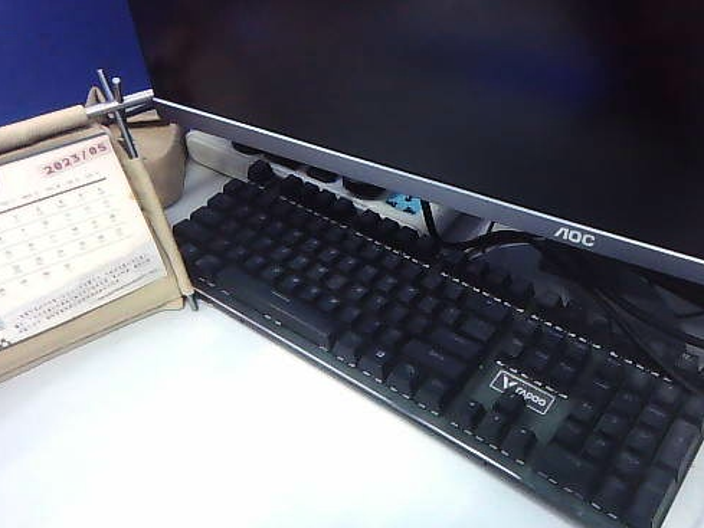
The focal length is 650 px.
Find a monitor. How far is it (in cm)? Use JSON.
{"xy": [686, 127], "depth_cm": 33.3}
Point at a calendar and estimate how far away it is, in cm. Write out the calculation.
Pixel: (62, 240)
Edges: (4, 164), (71, 319)
Size in the image = √((71 - 4)² + (319 - 164)²) = 169 px
Actual size ≈ 11.3 cm
Depth = focal length × actual size / size in the image = 650 × 11.3 / 169 = 43.5 cm
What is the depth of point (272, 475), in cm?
43.4
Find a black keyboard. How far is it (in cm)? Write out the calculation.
Pixel: (447, 335)
Edges: (190, 217), (689, 466)
Size in the image = √((689 - 190)² + (466 - 217)²) = 558 px
Actual size ≈ 42.6 cm
Depth = focal length × actual size / size in the image = 650 × 42.6 / 558 = 49.6 cm
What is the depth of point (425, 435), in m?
0.46
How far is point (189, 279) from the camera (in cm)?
52.0
